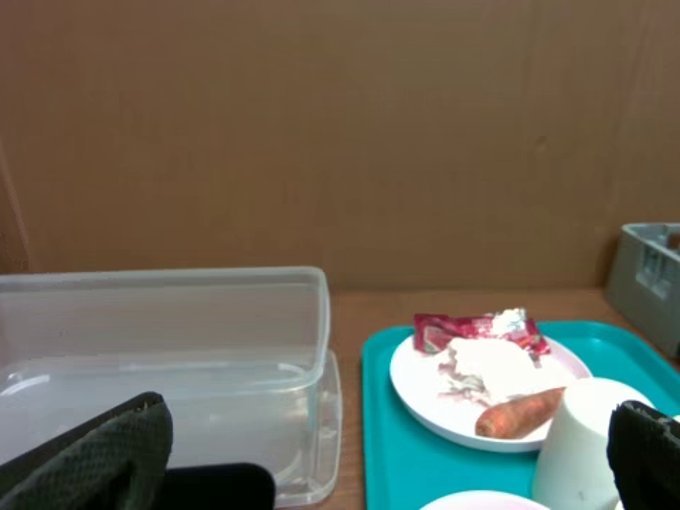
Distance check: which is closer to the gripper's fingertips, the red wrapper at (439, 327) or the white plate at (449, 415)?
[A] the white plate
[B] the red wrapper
[A] the white plate
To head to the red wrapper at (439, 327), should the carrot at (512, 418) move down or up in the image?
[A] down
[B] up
[B] up
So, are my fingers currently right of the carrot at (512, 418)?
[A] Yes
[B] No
[B] No
